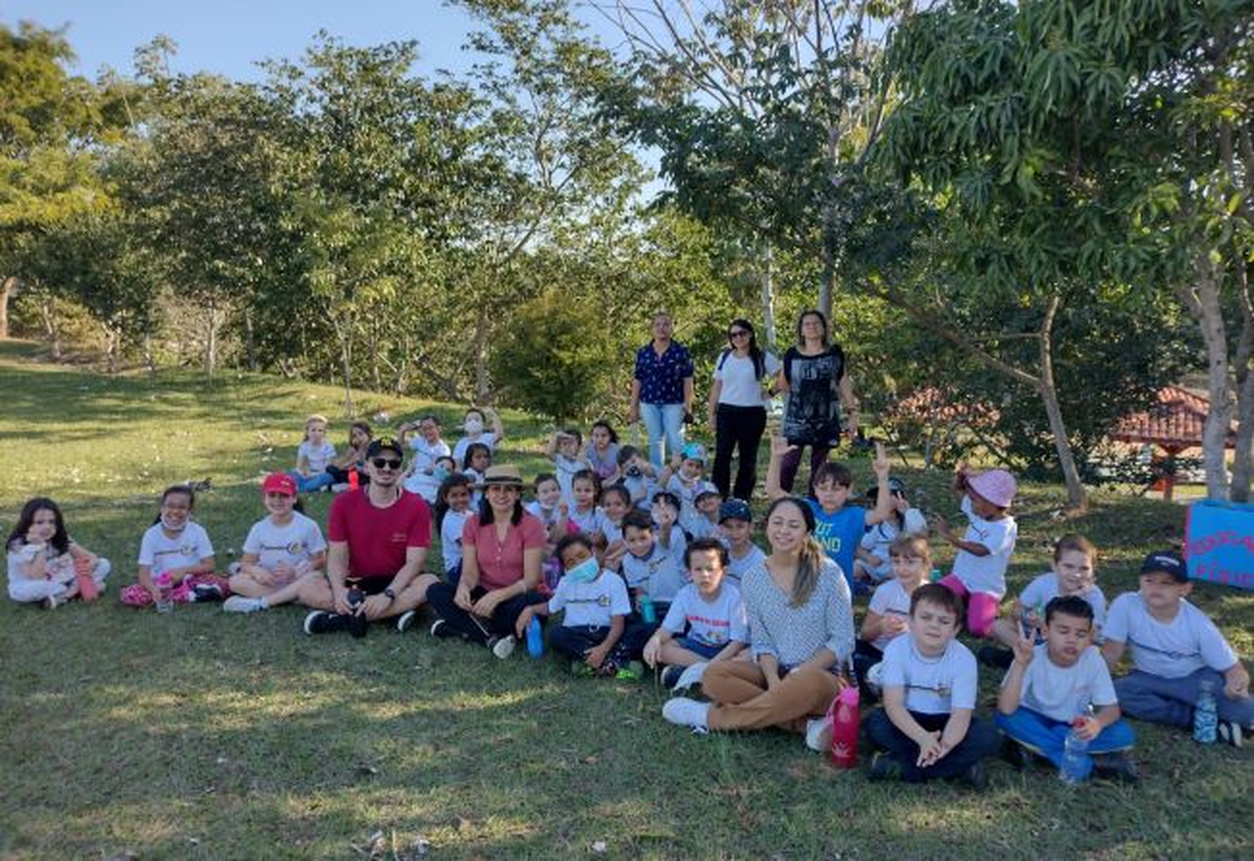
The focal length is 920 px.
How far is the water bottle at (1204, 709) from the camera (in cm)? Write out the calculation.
Endpoints: (1206, 680), (1206, 744)
Physical size ≈ 30.0 cm
Apparent size = 744 - 680 = 64 px
Depth = focal length × physical size / apparent size = 920 × 30.0 / 64 = 431.2 cm
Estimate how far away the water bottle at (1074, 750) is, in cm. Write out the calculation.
Endpoints: (1078, 724), (1065, 783)
Physical size ≈ 25.5 cm
Apparent size = √((1078 - 1065)² + (783 - 724)²) = 60 px
Depth = focal length × physical size / apparent size = 920 × 25.5 / 60 = 391.0 cm
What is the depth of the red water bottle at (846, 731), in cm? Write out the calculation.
Endpoints: (846, 684), (842, 767)
Physical size ≈ 36.1 cm
Apparent size = √((846 - 842)² + (767 - 684)²) = 83 px
Depth = focal length × physical size / apparent size = 920 × 36.1 / 83 = 400.1 cm
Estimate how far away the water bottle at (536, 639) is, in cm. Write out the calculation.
Endpoints: (532, 617), (537, 658)
Physical size ≈ 23.7 cm
Apparent size = √((537 - 532)² + (658 - 617)²) = 41 px
Depth = focal length × physical size / apparent size = 920 × 23.7 / 41 = 531.8 cm
